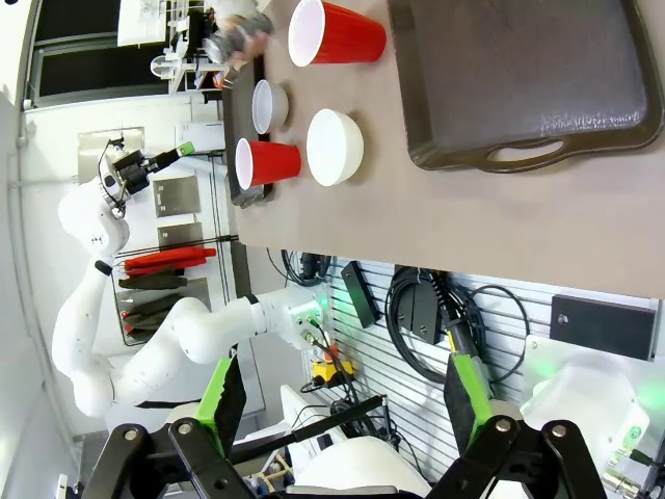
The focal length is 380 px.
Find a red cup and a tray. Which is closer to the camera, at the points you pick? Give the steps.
Red cup: at (264, 163), depth ≈ 67.1 cm
Tray: at (500, 75), depth ≈ 31.6 cm
Depths: 31.6 < 67.1
Closer to the camera: tray
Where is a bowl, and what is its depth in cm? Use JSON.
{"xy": [268, 101], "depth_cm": 69.4}
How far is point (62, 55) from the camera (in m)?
3.335
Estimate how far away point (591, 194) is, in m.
0.270
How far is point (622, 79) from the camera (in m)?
0.215
